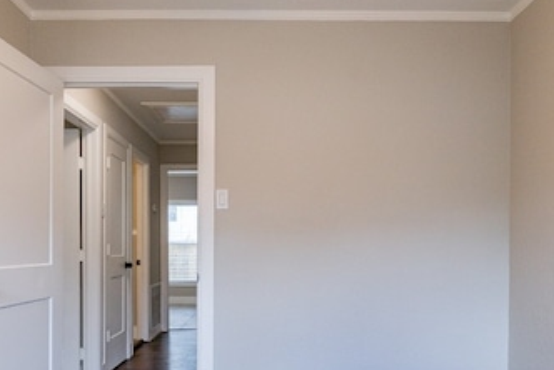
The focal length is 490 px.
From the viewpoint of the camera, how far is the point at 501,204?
279cm

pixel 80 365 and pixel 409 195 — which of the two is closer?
pixel 409 195

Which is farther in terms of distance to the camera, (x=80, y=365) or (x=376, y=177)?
(x=80, y=365)

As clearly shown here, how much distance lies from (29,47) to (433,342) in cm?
280

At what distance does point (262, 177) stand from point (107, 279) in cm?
201

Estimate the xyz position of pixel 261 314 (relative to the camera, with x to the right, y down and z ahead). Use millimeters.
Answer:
(-89, 732, 2694)

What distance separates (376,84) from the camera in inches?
113

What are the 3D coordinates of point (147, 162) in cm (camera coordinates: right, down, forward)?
(-148, -23, 567)

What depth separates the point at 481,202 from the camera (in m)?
2.79

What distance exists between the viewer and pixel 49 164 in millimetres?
2594

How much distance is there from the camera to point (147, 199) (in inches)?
221

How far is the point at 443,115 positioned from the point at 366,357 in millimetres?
1413

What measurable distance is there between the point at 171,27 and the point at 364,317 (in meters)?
1.95

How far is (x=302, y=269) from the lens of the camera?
2728mm

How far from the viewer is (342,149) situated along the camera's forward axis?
2.82 m

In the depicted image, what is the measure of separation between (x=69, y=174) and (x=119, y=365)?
1.76 metres

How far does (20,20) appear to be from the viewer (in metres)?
2.76

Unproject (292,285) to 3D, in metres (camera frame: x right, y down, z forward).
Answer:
(0.09, 0.57, 2.72)

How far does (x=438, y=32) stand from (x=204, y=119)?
1377 millimetres

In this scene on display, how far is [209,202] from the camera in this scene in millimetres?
2741
